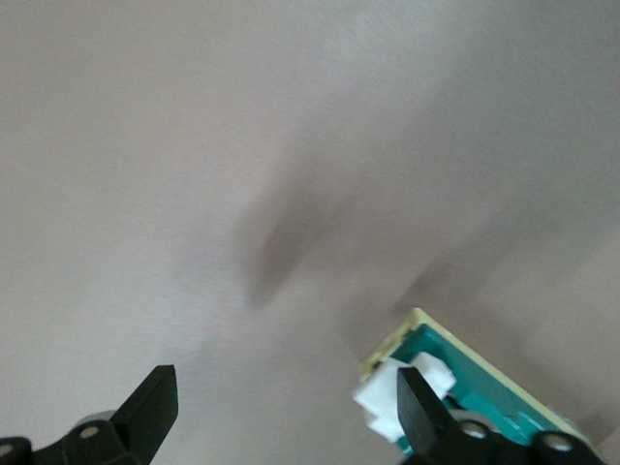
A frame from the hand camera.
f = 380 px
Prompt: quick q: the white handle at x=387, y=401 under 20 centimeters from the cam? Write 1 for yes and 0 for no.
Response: 1

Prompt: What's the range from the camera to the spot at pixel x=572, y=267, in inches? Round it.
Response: 7 inches.

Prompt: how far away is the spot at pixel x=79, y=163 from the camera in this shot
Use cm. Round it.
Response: Roughly 18 centimeters.

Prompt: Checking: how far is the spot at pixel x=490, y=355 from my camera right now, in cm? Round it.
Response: Maybe 19 centimeters.

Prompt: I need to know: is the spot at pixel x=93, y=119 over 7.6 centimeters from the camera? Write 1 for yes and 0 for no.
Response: 1

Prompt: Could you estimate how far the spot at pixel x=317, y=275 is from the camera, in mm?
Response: 187 millimeters, roughly.

